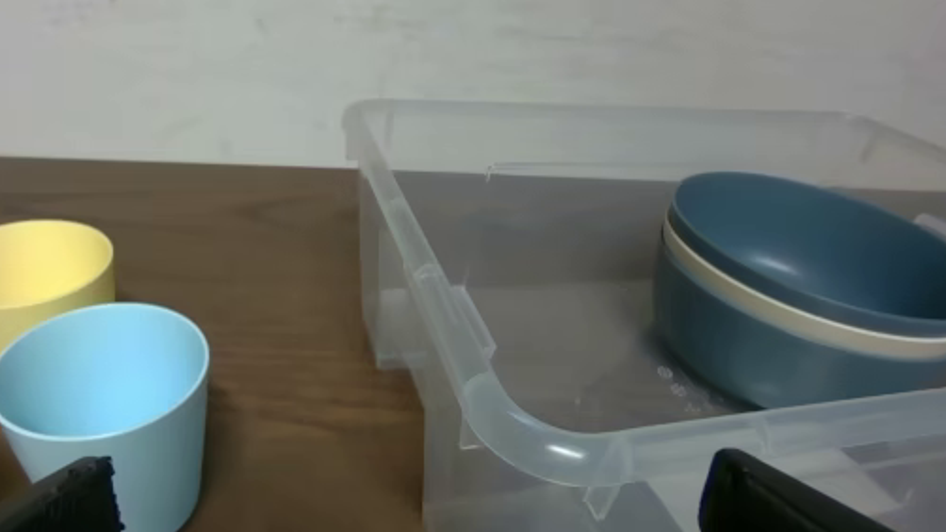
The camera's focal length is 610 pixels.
Which is positioned farther from the gripper's fingertips, the white bowl at <856, 340> or the dark blue bowl at <811, 246>?
(a) the dark blue bowl
(b) the white bowl
(a)
Which should be considered farther from the gripper's fingertips, the small yellow cup or the container at <517, 193>?
(a) the small yellow cup
(b) the container
(b)
